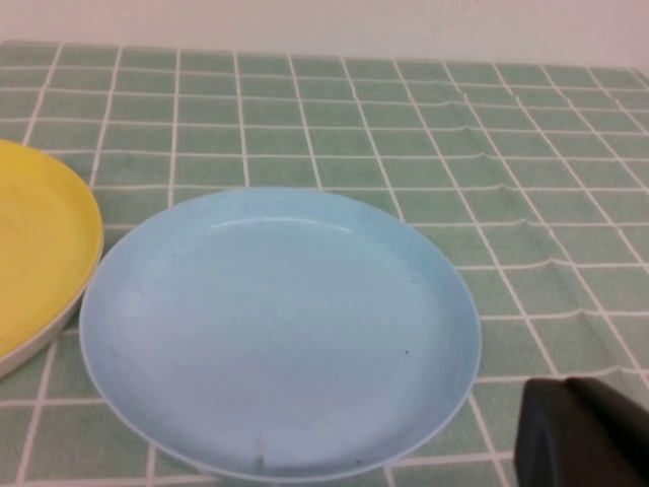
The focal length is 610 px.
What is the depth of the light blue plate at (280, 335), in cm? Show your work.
Actual size: about 18.3 cm
Opposite edges: (81, 335), (480, 335)
Size in pixels = 480 - 81 = 399 px
Depth = focal length * actual size / size in pixels = 610 * 18.3 / 399 = 28.0 cm
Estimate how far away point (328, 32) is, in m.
0.52
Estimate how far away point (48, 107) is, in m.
0.42
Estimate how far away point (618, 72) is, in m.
0.58
